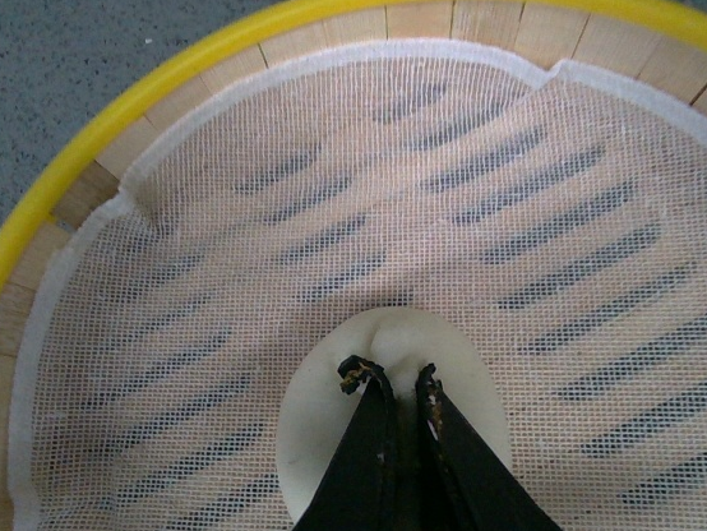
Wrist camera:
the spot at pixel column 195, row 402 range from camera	13.8 centimetres
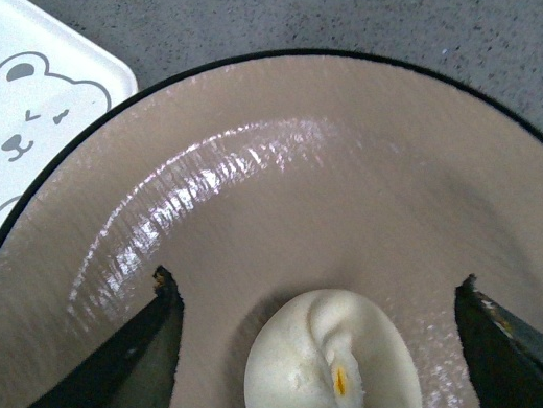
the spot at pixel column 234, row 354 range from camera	15.2 centimetres
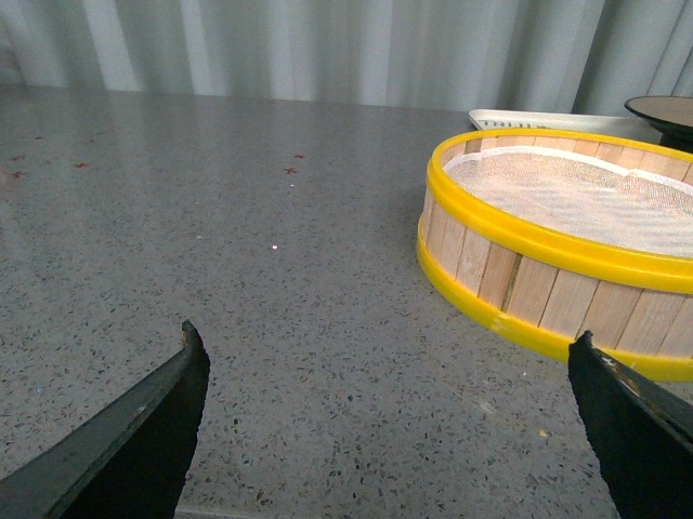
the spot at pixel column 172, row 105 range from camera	67.8 centimetres
